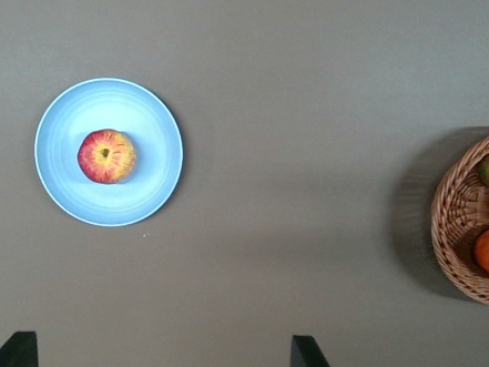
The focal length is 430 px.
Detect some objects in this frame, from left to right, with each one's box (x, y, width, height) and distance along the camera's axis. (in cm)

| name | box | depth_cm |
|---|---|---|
| blue plate | [35, 78, 148, 148] | 57.8 |
| red yellow apple | [78, 129, 58, 55] | 53.7 |

